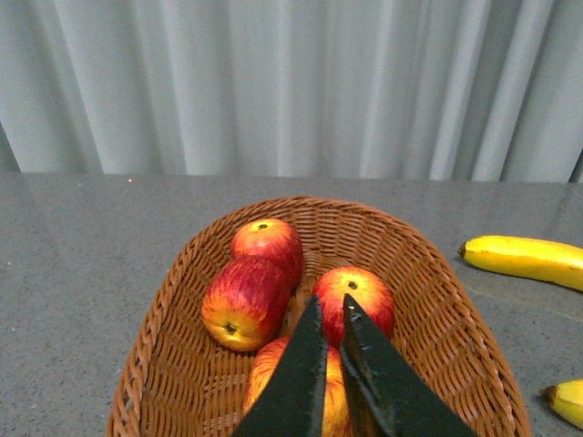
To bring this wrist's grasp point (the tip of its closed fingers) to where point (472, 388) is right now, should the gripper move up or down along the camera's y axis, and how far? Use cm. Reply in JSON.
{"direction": "down", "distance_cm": 8.5}

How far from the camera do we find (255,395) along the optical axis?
0.206 m

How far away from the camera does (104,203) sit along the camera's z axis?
54.5 centimetres

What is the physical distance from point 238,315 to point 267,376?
7.1cm

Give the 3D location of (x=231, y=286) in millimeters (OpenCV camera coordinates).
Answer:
(-45, 47, 273)

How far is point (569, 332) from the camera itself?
33.6cm

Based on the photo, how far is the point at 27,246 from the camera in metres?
0.452

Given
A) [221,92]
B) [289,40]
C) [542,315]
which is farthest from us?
[221,92]

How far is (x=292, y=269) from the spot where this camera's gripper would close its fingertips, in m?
0.235

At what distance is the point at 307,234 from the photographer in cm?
41.3

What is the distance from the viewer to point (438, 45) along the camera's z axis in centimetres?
53.1

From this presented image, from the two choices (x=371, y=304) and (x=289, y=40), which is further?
(x=289, y=40)

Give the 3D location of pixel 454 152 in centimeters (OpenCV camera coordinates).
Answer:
(27.0, -11.8, 59.9)

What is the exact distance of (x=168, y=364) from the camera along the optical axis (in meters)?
0.252

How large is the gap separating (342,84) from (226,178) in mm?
244

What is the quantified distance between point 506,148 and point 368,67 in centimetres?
27.3

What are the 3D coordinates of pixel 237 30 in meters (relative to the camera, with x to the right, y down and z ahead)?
(-0.081, -0.289, 0.539)

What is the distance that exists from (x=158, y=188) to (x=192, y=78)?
0.592 feet

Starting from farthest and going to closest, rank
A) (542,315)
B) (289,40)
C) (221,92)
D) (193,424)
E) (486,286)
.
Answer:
(221,92) > (289,40) > (486,286) > (542,315) > (193,424)

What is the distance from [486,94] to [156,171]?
1.890 feet

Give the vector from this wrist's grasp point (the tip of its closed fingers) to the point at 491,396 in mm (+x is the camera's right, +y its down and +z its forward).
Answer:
(110, 82, 113)

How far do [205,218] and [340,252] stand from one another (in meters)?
0.203

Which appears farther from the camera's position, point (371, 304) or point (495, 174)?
point (495, 174)

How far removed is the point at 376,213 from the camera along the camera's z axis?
38.4 centimetres

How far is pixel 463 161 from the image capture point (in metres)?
0.625

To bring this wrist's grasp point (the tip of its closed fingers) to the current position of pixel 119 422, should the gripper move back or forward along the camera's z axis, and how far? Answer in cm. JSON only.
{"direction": "forward", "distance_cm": 9.5}

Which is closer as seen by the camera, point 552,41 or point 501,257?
point 501,257
